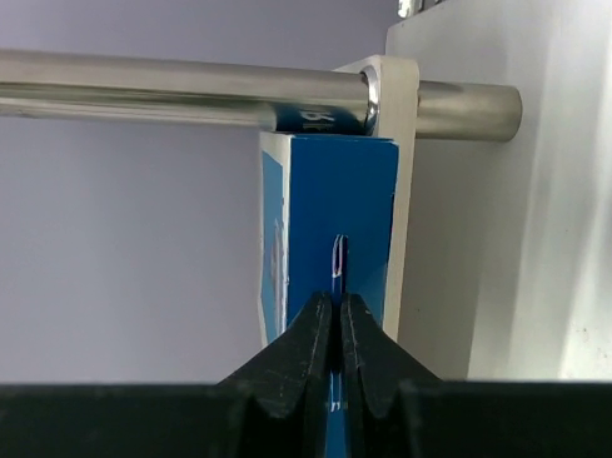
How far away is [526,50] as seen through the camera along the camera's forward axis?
0.656 ft

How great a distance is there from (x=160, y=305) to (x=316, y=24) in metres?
0.256

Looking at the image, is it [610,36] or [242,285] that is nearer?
[610,36]

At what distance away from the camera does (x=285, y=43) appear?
1.238 ft

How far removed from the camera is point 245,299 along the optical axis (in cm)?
42.4

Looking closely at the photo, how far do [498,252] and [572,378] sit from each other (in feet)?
0.217

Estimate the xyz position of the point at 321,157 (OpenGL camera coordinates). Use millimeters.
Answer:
(5, 21, -145)

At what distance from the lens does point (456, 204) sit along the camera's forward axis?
0.259 metres

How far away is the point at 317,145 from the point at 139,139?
272 millimetres

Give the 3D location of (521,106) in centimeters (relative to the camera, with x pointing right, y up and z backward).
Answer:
(9.1, 5.2, -20.3)

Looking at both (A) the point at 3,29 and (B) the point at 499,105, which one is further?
(A) the point at 3,29

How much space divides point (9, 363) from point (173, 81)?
33.7 cm

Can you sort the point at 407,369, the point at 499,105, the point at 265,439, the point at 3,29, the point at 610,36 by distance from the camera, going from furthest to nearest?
1. the point at 3,29
2. the point at 499,105
3. the point at 610,36
4. the point at 407,369
5. the point at 265,439

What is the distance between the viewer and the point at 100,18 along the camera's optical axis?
14.24 inches

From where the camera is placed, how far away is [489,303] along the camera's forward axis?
22.4 cm

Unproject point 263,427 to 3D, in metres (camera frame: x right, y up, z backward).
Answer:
(-0.004, -0.017, -0.043)

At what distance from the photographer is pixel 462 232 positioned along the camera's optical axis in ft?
0.827

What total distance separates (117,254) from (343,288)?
0.294 m

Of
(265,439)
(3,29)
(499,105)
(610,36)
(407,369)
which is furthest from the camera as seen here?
(3,29)

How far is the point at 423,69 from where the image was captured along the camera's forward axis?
0.307 meters

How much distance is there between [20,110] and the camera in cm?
17.5

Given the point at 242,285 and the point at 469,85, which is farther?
the point at 242,285

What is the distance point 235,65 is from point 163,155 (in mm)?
213
